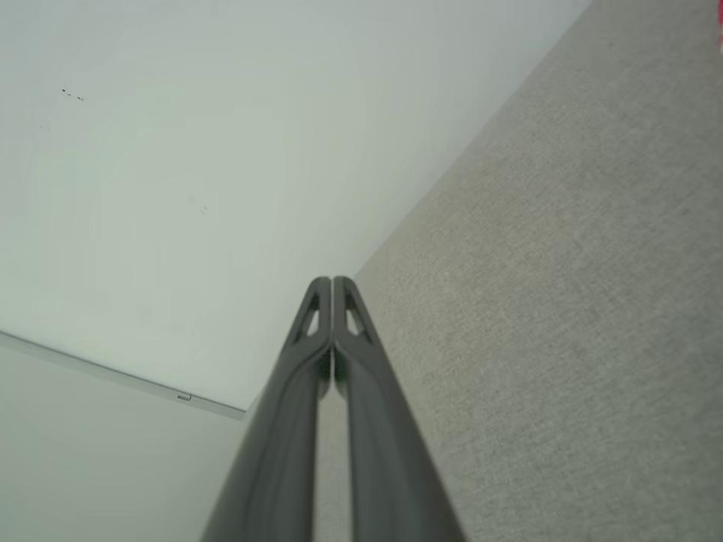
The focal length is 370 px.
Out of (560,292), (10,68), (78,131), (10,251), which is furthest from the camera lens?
(10,251)

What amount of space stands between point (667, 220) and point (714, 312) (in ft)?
0.170

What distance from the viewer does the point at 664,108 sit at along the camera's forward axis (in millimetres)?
214

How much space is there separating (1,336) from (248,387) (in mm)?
579

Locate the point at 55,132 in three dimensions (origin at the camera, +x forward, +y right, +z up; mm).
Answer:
(550, -504, 230)

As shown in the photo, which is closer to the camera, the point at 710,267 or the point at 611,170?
the point at 710,267

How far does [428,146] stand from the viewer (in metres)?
0.592

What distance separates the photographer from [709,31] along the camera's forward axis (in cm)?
21.0

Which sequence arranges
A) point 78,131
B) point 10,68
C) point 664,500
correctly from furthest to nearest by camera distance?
point 78,131 → point 10,68 → point 664,500

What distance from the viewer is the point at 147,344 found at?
90.7 centimetres

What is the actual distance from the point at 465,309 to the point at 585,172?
118 millimetres

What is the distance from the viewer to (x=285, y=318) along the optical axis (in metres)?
0.827

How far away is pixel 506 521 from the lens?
0.192 m

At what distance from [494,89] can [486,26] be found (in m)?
0.083

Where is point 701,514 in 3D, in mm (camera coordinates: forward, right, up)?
(136, 123, -88)

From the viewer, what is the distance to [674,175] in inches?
7.62

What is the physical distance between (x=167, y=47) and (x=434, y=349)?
561 mm

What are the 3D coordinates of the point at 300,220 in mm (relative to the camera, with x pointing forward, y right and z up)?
(675, -114, 95)

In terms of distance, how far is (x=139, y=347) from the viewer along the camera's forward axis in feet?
3.006

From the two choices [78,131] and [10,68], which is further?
[78,131]

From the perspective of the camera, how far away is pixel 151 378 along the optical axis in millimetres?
1001

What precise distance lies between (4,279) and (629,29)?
1.043 meters

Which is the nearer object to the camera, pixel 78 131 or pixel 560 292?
pixel 560 292
